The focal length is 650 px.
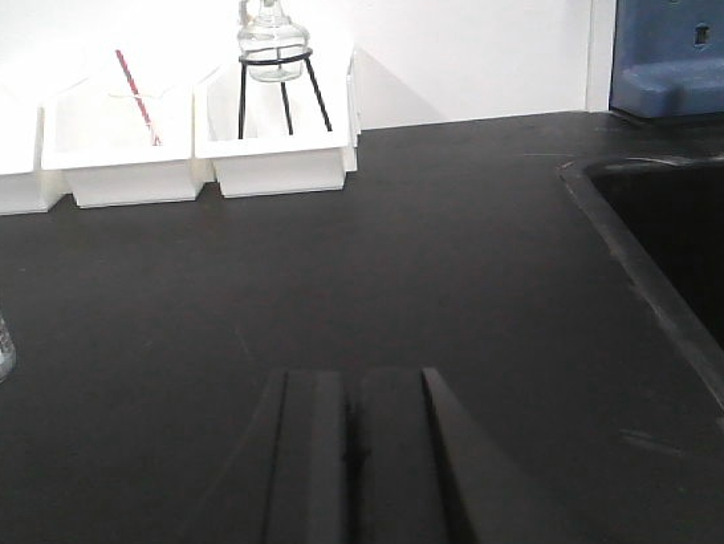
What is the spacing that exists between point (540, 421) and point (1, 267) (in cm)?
49.4

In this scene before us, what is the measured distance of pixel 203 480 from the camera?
1.127 ft

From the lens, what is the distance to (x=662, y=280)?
1.537 ft

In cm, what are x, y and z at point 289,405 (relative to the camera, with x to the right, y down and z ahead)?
(-1.1, 2.1, 10.2)

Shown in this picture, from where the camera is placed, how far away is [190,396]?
407mm

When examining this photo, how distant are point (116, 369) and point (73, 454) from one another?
0.256ft

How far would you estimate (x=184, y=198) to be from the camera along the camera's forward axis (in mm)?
700

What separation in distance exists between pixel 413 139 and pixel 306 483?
754 mm

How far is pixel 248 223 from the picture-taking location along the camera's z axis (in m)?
0.63

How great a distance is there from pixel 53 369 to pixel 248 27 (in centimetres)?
40.0

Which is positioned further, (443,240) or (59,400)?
(443,240)

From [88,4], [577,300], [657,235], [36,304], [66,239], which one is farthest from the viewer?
[88,4]

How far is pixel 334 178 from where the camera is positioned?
67.8cm

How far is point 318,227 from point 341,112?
125 millimetres

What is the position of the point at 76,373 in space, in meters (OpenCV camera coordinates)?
(-0.190, 0.067, 0.441)

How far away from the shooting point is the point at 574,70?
0.83 meters

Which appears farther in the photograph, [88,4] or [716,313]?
[88,4]

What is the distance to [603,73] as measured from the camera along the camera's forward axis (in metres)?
0.81

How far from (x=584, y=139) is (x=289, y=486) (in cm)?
73.5

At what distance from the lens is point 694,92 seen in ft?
2.37

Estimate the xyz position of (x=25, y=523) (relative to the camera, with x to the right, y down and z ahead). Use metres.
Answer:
(-0.166, 0.124, 0.331)

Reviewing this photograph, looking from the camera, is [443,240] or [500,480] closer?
[500,480]

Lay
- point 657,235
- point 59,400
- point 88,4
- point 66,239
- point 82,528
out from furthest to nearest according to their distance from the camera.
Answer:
point 88,4 > point 657,235 > point 66,239 > point 59,400 > point 82,528
